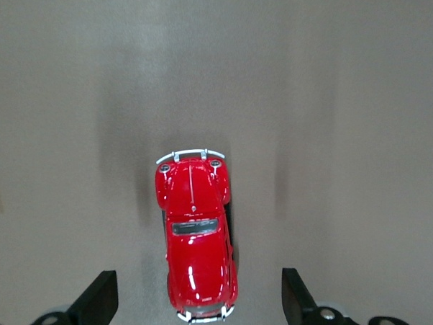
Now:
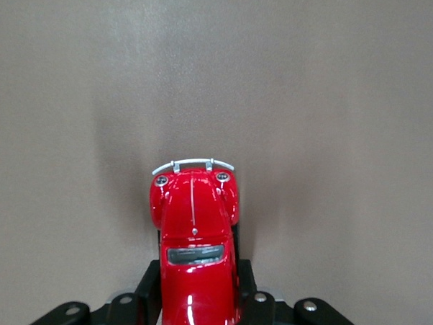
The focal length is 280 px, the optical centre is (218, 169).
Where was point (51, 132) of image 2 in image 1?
[88, 128]
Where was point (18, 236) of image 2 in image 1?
[59, 217]
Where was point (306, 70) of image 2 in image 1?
[302, 76]
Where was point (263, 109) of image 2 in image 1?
[267, 109]
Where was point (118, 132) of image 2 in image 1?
[145, 128]
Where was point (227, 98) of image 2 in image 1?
[237, 99]
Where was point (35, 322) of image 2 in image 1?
on the gripper
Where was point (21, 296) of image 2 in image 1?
[61, 268]
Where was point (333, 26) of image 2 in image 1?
[325, 40]
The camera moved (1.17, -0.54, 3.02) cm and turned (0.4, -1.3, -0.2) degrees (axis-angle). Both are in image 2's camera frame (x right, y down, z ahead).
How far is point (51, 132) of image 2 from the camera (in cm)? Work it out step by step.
Same point in image 1: (88, 128)
Lens distortion: small
Without the rotation = (88, 128) rotated by (-0.4, 1.3, 0.2) degrees = (96, 130)
Disparity in x = 96 − 51 = 45 px
Pixels from centre = 96 − 218 = -122 px
Depth = (focal length × move right − pixels from centre × move ahead) ÷ disparity = (280 × 1.17 − (-122) × 3.02) ÷ 45 = (327.6 − (-368.44)) ÷ 45 = 696.04 ÷ 45 = 15.5 cm
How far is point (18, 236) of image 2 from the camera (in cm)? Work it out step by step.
Same point in image 1: (59, 217)
Lens distortion: small
Without the rotation = (59, 217) rotated by (-0.4, 1.3, 0.2) degrees = (67, 218)
Disparity in x = 67 − 18 = 49 px
Pixels from centre = 67 − 218 = -151 px
Depth = (focal length × move right − pixels from centre × move ahead) ÷ disparity = (280 × 1.17 − (-151) × 3.02) ÷ 49 = (327.6 − (-456.02)) ÷ 49 = 783.62 ÷ 49 = 16.0 cm
